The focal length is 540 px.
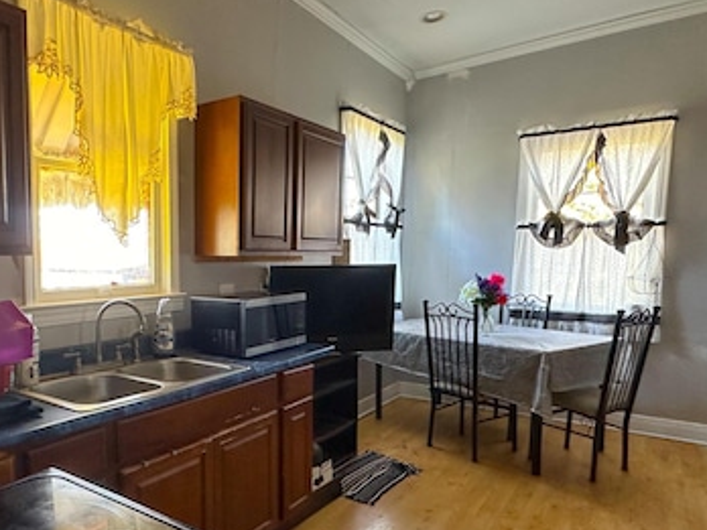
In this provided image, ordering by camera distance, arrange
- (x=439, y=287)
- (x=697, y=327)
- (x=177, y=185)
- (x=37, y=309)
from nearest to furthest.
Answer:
(x=37, y=309) < (x=177, y=185) < (x=697, y=327) < (x=439, y=287)

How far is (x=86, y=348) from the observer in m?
2.15

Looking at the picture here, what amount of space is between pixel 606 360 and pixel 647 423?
1.14 m

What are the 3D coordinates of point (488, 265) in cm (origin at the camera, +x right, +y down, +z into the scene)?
(106, 3, 496)

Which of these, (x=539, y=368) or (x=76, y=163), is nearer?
(x=76, y=163)

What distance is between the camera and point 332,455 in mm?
3250

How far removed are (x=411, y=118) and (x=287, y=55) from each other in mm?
1943

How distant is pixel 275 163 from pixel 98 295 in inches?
46.7

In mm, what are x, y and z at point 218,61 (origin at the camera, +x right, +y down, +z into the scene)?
(-762, -1098, 2978)

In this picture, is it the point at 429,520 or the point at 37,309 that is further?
the point at 429,520

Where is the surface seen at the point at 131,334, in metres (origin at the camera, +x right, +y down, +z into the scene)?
(-1.05, 0.32, 2.38)

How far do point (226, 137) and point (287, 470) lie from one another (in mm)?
1665

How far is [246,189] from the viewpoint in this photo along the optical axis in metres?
2.73

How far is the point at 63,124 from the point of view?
2034 mm

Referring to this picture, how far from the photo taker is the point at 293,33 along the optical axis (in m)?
3.65

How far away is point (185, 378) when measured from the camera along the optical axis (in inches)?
91.5

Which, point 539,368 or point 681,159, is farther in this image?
point 681,159

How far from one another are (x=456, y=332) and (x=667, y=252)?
5.61 feet

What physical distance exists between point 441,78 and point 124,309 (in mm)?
3777

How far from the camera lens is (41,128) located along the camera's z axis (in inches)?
77.7

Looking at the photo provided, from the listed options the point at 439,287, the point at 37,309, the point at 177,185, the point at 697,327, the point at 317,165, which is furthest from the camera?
the point at 439,287

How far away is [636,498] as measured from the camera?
3313mm

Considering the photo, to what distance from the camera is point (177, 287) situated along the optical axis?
8.87 ft
